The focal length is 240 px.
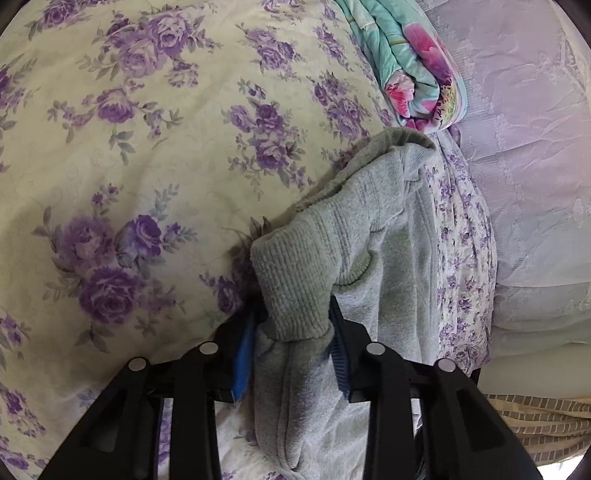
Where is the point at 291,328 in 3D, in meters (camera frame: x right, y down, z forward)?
(-0.002, 0.038, 0.098)

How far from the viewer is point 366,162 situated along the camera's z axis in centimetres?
16.3

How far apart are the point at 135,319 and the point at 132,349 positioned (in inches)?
0.47

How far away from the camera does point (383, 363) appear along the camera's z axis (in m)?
0.069

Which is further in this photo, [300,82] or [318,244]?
[300,82]

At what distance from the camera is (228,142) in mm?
108

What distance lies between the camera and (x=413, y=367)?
7.0 cm

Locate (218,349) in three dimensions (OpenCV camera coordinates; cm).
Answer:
(-2.7, 3.8, 7.5)

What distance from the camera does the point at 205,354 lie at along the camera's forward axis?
0.071 metres

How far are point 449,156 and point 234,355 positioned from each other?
0.668 m

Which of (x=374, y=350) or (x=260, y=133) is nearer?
(x=374, y=350)

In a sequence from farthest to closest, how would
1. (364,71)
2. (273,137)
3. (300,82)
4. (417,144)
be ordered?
(364,71) → (417,144) → (300,82) → (273,137)

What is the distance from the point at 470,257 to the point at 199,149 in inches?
28.96

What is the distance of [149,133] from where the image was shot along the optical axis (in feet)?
0.259

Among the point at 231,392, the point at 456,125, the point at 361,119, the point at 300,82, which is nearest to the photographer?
the point at 231,392

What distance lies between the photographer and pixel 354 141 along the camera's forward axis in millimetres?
189

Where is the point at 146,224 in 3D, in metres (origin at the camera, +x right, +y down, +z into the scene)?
(-0.056, -0.006, 0.078)

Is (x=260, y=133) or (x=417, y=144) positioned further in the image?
(x=417, y=144)

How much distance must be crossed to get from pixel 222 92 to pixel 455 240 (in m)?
0.662

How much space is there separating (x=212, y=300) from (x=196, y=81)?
0.351 ft

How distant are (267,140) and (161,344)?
11.5 cm

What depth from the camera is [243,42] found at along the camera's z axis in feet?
0.372

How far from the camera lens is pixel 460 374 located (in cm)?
5.8
